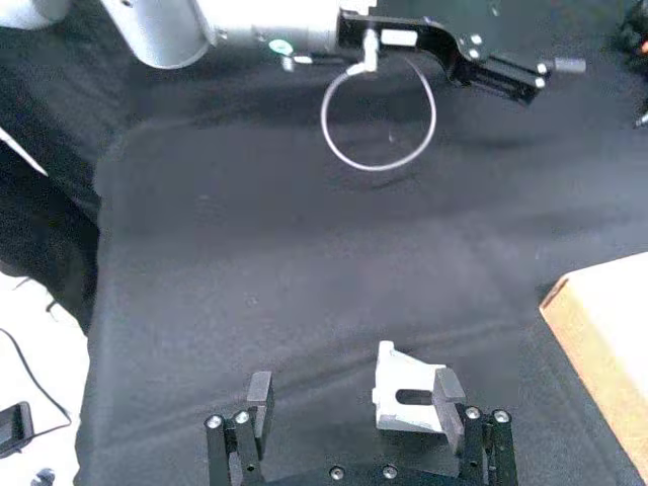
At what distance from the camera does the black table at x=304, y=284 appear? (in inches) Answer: 10.5in.
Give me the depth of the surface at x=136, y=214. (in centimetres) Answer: 31.3cm.
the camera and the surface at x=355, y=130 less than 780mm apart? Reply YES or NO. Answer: YES.
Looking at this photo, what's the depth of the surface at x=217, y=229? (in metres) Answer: 0.299m.
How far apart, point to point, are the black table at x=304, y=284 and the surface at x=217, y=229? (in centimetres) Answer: 8.3cm.
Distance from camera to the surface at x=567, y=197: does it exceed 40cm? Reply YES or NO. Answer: NO.
